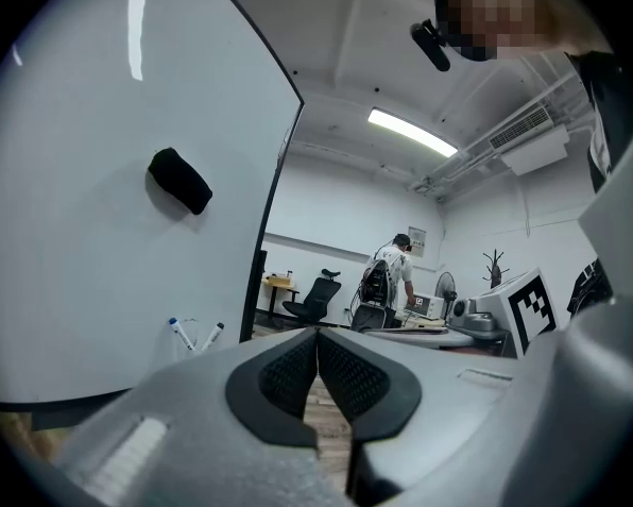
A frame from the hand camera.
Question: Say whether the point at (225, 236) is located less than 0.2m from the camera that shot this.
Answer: Nope.

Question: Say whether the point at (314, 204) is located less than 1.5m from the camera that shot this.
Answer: Nope.

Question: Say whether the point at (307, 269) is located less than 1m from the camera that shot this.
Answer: Nope.

